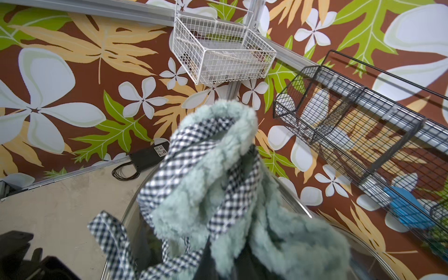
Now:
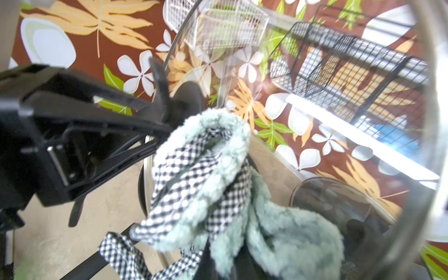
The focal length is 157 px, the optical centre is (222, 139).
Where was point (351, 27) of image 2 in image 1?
[361, 75]
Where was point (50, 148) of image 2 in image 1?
out of view
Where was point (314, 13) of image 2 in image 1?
[323, 55]
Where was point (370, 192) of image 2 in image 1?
[375, 244]
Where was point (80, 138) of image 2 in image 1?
moved
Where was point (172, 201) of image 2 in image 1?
moved
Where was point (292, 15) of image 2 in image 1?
[300, 53]
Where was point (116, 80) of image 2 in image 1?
[116, 105]
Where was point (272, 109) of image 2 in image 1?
[274, 140]
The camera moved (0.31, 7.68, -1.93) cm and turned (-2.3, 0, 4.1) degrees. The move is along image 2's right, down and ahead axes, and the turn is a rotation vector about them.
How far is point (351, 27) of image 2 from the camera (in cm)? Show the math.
Same point in image 1: (361, 75)
Lens distortion: small, but non-square pixels can throw off triangulation
Depth by eye ≈ 38.0 cm
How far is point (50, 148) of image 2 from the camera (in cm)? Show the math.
Same point in image 1: out of view, so can't triangulate
Depth by eye ≈ 8.4 cm
